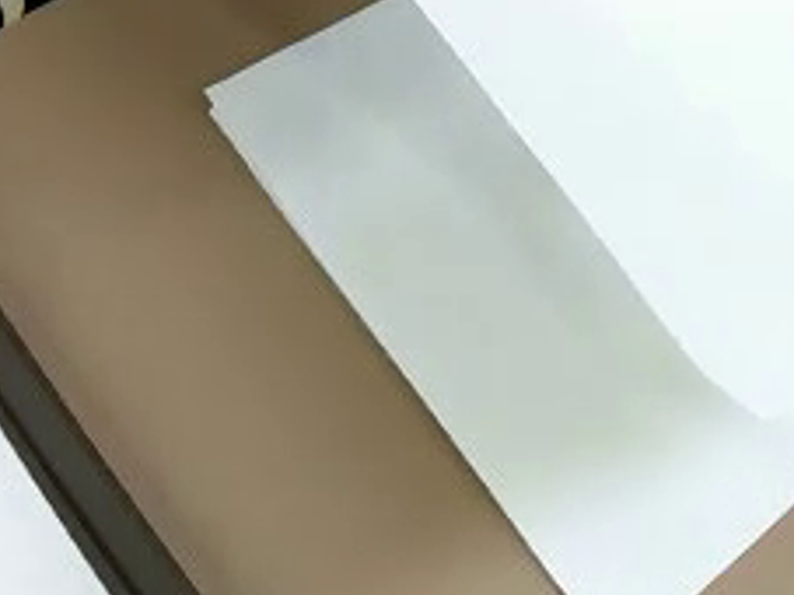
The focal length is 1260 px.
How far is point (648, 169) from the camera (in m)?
0.346
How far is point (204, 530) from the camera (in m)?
0.488
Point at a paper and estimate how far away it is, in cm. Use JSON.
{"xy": [631, 474], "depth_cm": 53.4}
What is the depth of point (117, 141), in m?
0.538
